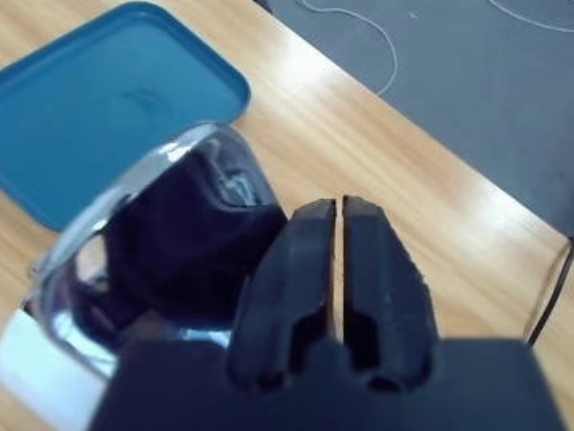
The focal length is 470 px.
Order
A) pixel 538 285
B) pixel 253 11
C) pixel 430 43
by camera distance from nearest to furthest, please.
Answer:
pixel 538 285 < pixel 253 11 < pixel 430 43

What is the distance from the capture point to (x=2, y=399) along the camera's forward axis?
34.9cm

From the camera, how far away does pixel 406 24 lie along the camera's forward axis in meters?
1.682

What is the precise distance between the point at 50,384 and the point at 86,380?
1.5cm

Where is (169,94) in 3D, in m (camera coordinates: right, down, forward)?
(-0.114, -0.118, 0.479)

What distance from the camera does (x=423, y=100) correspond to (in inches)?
61.02

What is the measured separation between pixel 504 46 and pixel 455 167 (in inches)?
58.74

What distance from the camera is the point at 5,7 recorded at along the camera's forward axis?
1.603ft

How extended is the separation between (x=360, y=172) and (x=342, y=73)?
12.6cm

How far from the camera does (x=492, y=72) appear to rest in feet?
5.450

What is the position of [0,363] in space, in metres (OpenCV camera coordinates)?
(-0.105, 0.055, 0.182)

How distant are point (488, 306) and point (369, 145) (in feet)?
0.672

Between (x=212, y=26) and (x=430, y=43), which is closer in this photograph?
(x=212, y=26)

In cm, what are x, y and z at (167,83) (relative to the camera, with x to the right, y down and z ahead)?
(-11.6, -13.0, 48.3)

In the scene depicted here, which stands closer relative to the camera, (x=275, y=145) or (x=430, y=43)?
(x=275, y=145)

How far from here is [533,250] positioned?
483mm

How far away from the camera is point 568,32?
6.037 ft

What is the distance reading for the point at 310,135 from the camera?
492mm

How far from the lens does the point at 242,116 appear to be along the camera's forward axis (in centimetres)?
48.6

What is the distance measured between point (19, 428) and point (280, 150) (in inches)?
12.27

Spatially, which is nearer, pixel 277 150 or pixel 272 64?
pixel 277 150

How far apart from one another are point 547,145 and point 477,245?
132.6 centimetres

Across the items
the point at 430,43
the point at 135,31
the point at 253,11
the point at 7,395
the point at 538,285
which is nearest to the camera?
the point at 7,395
